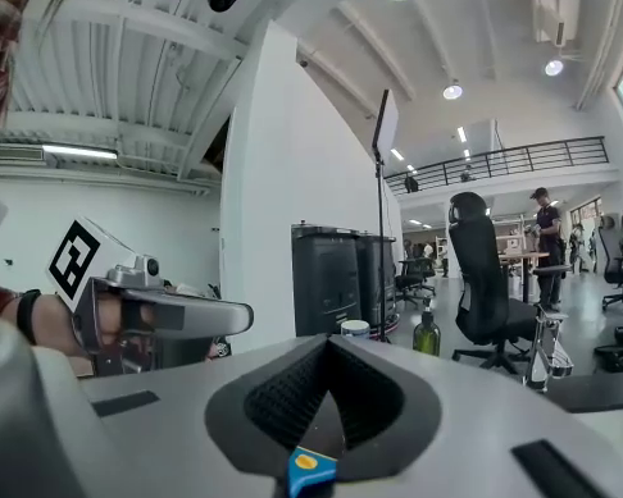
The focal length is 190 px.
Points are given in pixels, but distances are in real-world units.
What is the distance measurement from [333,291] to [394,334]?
1.089 m

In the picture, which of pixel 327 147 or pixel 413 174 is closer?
pixel 327 147

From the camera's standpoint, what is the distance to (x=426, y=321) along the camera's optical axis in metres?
0.367

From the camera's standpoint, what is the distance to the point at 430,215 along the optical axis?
5691mm

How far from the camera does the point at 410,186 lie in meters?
5.818

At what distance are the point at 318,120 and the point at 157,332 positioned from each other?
2916 millimetres

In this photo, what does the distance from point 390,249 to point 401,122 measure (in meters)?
5.779

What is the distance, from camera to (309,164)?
82.73 inches

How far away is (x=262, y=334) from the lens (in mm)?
751

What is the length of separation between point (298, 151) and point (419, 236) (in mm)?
5710

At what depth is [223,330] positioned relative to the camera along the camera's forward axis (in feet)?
0.429

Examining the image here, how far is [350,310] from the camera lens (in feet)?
4.369

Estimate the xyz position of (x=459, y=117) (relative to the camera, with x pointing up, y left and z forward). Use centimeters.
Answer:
(399.2, -435.8, 411.4)

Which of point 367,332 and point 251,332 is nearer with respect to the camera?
point 367,332

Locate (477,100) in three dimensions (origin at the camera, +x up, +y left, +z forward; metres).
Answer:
(4.313, -4.669, 3.503)

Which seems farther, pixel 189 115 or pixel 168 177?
pixel 168 177

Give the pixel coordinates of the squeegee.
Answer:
(310, 466)

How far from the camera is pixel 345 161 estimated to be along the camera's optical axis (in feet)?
8.842
